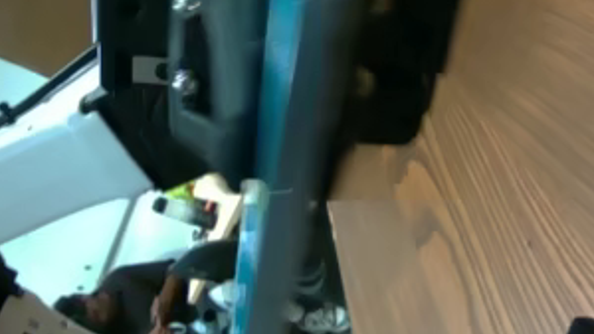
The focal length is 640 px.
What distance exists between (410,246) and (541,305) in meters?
0.220

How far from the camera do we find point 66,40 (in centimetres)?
90.2

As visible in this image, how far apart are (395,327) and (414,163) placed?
185 millimetres

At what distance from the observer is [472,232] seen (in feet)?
1.908

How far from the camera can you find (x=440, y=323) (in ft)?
1.916

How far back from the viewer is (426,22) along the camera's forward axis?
0.174 m

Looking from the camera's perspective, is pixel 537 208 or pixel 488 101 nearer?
pixel 537 208

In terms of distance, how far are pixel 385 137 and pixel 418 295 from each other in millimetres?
481

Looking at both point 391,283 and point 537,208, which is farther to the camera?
point 391,283

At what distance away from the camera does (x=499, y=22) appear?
2.167ft

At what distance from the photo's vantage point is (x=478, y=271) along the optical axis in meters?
0.556

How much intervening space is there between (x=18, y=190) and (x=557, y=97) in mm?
417

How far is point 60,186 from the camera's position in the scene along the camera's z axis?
0.297 m

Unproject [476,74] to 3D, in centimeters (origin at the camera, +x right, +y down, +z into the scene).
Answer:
(18.4, -9.7, 67.4)

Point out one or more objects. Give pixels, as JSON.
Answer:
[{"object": "phone", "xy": [288, 54]}]

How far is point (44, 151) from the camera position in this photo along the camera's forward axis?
0.284m

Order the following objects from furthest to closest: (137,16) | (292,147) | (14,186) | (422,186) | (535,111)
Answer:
1. (422,186)
2. (535,111)
3. (14,186)
4. (137,16)
5. (292,147)

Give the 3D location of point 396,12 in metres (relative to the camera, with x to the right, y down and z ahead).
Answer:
(0.027, -0.042, 0.171)
